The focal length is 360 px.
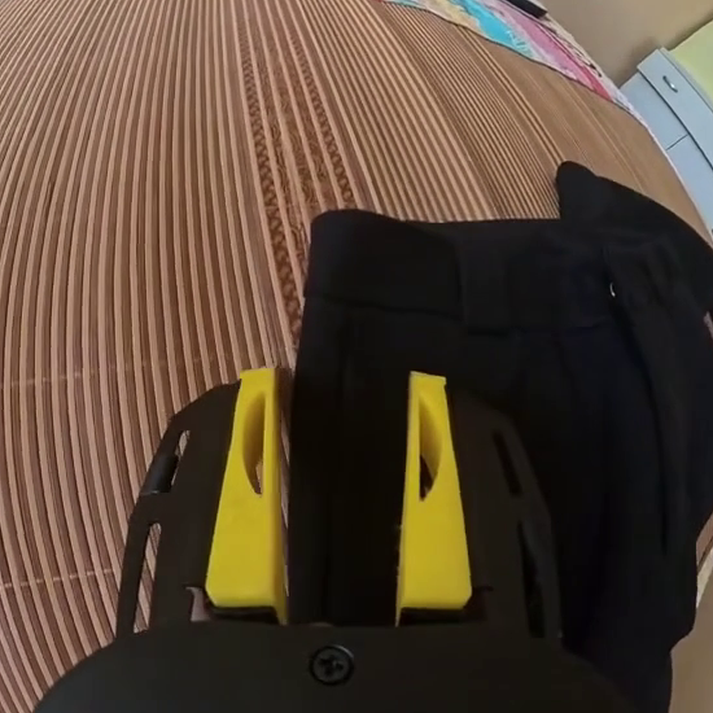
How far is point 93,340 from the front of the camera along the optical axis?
0.412ft

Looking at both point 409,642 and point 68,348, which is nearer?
point 409,642

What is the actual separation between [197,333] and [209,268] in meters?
0.030

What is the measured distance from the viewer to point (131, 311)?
135mm

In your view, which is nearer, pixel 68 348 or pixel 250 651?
pixel 250 651

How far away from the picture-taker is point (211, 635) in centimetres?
4.4

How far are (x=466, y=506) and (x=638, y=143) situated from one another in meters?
0.888

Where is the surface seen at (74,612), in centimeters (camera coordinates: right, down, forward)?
(-10.7, 9.5, 9.0)

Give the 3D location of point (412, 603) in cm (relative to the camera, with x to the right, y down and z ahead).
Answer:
(1.1, 4.6, 5.8)

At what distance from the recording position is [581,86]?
0.550 m

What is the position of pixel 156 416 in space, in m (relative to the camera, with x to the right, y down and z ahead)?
(-0.076, 0.022, 0.125)

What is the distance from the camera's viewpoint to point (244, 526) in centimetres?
7.0

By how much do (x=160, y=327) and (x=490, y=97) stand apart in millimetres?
409

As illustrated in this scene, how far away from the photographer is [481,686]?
0.039 meters

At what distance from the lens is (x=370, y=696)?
38 millimetres

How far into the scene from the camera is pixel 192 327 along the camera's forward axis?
0.465 ft

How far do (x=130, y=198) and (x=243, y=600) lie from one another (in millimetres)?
177

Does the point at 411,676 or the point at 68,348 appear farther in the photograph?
the point at 68,348

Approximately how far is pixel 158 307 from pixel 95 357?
0.033 m

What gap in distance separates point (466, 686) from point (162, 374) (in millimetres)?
138

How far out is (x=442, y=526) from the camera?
2.81 inches
